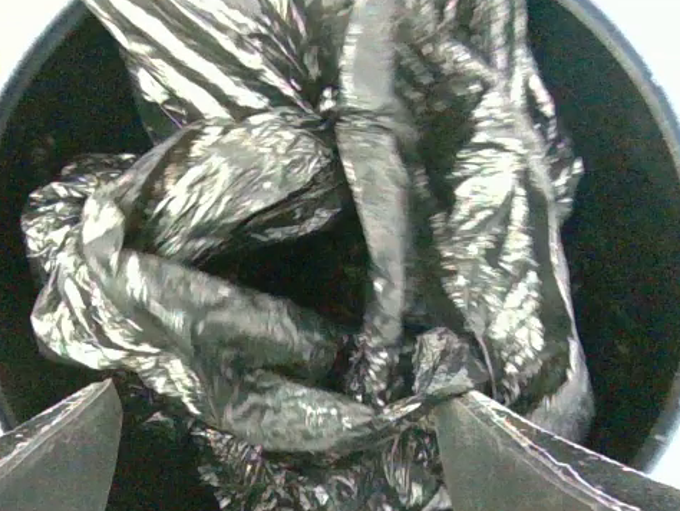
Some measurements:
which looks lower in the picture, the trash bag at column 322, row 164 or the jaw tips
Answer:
the jaw tips
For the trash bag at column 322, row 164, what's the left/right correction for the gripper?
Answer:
11 mm to the right
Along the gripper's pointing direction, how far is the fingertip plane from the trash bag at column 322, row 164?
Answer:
~45 mm
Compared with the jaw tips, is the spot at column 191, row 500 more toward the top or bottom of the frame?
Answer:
bottom
